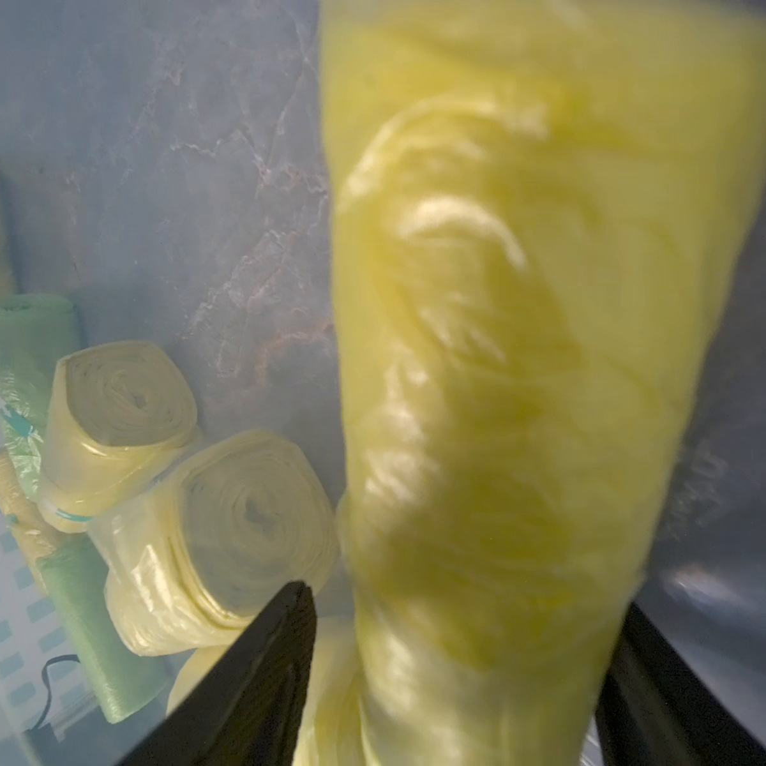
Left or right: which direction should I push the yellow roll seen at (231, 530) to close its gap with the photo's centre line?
right

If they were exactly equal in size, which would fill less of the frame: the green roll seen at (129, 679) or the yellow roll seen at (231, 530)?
the green roll

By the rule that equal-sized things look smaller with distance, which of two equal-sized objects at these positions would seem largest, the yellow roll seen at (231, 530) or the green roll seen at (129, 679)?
the yellow roll

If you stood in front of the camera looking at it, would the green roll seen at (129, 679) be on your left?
no

